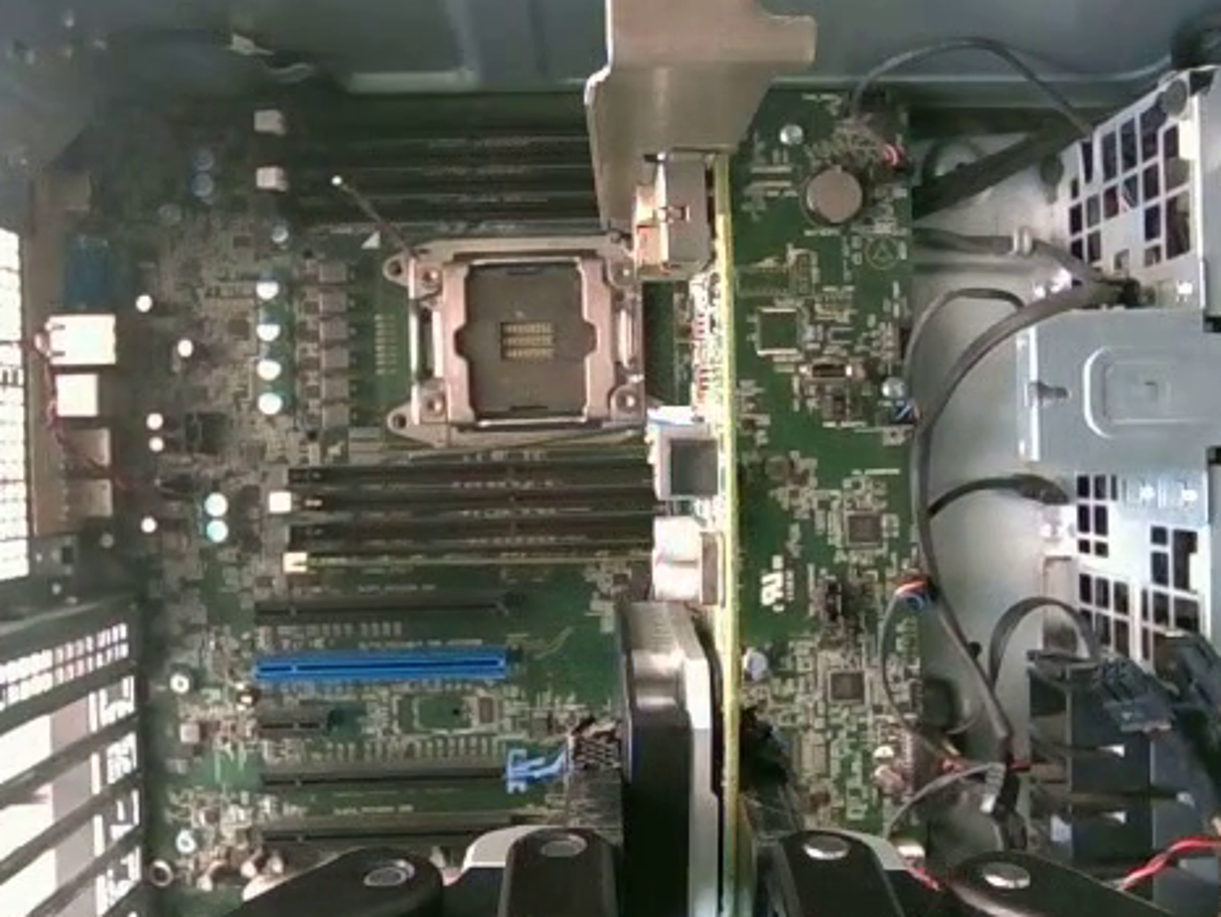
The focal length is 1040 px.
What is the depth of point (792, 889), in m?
0.10
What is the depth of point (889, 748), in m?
0.38
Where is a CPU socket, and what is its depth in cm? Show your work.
Pixel: (522, 323)
Edges: (411, 344), (641, 340)
Apparent size = √((641 - 411)² + (344 - 340)²) = 230 px
Physical size ≈ 8.3 cm
Distance from the camera = focal length × physical size / apparent size = 1040 × 8.3 / 230 = 37.5 cm
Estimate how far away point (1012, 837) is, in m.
0.36
